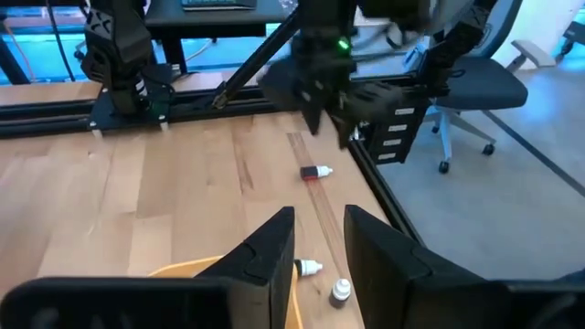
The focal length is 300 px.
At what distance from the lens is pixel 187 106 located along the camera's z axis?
535 millimetres

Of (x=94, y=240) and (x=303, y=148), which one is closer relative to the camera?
(x=94, y=240)

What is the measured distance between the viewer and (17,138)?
48.0cm

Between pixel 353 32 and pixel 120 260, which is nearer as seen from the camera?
pixel 353 32

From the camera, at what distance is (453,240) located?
1343 millimetres

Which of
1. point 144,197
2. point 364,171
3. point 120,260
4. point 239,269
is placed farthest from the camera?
point 364,171

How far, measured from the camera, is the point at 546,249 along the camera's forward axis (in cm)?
133.1

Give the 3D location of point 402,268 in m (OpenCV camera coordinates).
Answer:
(0.023, 0.021, 0.062)

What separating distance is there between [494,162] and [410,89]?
1487 mm

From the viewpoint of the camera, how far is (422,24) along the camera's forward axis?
0.27 m

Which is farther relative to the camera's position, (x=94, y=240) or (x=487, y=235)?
(x=487, y=235)

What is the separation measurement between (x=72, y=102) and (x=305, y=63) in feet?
1.55

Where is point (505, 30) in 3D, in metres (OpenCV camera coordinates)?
(1.179, -0.767, 1.637)

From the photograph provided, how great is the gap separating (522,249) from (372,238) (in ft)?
5.40

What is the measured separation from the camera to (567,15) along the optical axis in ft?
7.65

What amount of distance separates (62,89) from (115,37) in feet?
0.91

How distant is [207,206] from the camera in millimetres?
407

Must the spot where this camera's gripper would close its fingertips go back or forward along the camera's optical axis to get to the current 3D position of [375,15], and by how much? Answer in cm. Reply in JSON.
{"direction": "forward", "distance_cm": 16.8}

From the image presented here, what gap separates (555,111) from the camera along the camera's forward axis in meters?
2.24

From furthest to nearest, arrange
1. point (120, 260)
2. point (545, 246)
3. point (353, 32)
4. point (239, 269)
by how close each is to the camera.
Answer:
point (545, 246) → point (120, 260) → point (353, 32) → point (239, 269)

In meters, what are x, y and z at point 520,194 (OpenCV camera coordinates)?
(1.218, 0.144, 1.583)

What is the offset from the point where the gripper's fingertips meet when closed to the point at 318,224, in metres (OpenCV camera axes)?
(0.021, 0.057, 0.288)

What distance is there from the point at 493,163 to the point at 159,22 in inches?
73.64

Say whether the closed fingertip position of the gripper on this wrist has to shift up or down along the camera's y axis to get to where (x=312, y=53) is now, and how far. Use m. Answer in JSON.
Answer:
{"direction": "up", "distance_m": 0.138}

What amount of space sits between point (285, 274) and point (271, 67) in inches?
10.83

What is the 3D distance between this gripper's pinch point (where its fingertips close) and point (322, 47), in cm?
24.0

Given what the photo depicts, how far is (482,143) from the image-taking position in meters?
1.89
